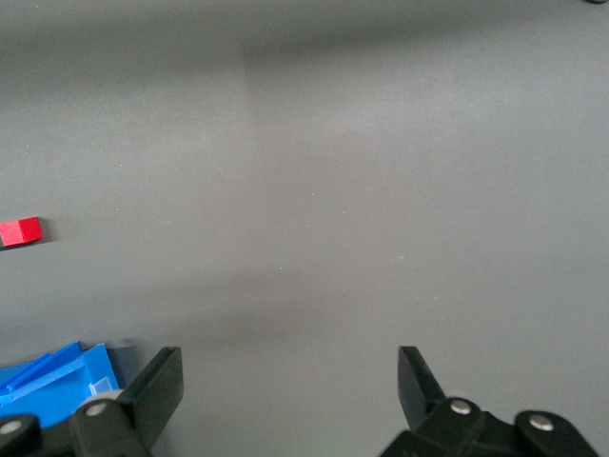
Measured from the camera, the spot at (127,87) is 54 centimetres away.
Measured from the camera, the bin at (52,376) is 52 centimetres away.
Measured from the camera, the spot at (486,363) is 60 centimetres away.
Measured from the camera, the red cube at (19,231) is 56 centimetres away.
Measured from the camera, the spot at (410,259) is 58 centimetres away.
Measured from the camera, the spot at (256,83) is 53 centimetres away.
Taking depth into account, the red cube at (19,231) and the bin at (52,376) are 22 centimetres apart.
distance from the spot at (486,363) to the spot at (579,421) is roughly 20 centimetres
